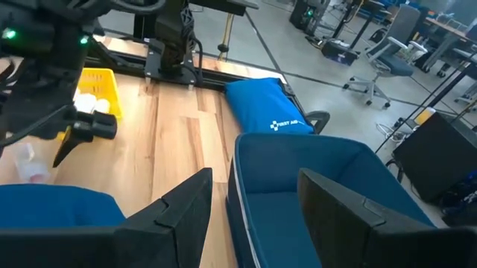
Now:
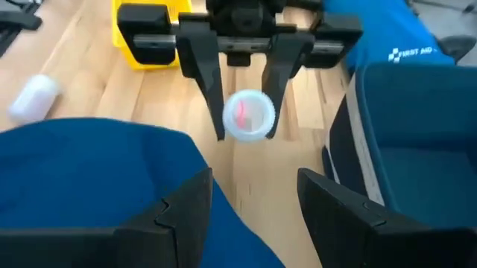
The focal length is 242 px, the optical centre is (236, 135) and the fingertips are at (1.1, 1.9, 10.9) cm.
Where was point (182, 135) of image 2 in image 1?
[103, 193]
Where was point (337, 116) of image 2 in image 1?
[230, 172]
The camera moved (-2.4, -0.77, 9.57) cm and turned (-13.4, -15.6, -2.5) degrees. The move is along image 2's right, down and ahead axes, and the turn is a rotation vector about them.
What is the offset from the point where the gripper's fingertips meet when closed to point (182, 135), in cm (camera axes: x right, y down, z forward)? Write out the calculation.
Match in image 1: (103, 193)
Lens distortion: small
With the camera's turn undone = (103, 193) rotated by (13.4, 15.6, 2.5) degrees = (181, 128)
Shift in y = 128 - 135 = -7 px, too small to triangulate
Estimated depth: about 25.9 cm
Right of the camera = (x - centre x) * depth / focal length = (182 - 236) * 25.9 / 242 = -5.8 cm
Down from the camera = (y - centre y) * depth / focal length = (135 - 135) * 25.9 / 242 = 0.0 cm
From the fingertips = (right, down, depth) - fingertips = (-5.8, 0.0, 25.9) - (1.1, 1.9, 10.9) = (-6.9, -1.9, 15.0) cm
Would the fingertips close on that exact spot? no
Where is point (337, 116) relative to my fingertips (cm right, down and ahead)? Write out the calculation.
Match in image 1: (230, 172)
Lens distortion: small
With the camera's turn undone = (230, 172) rotated by (13.4, 15.6, 2.5) degrees = (297, 116)
Shift in x = 297 - 337 = -40 px
Pixels from centre = 297 - 236 = 61 px
Depth = (focal length * move right - pixels from centre * move ahead) / shift = (242 * (-2.4) - 61 * 9.57) / (-40) = (-580.8 - 583.77) / (-40) = -1164.57 / (-40) = 29.1 cm
Right of the camera = (x - centre x) * depth / focal length = (337 - 236) * 29.1 / 242 = 12.1 cm
Down from the camera = (y - centre y) * depth / focal length = (116 - 135) * 29.1 / 242 = -2.3 cm
From the fingertips = (right, down, depth) - fingertips = (12.1, -2.3, 29.1) - (1.1, 1.9, 10.9) = (11.0, -4.2, 18.2) cm
Would the fingertips close on that exact spot? no
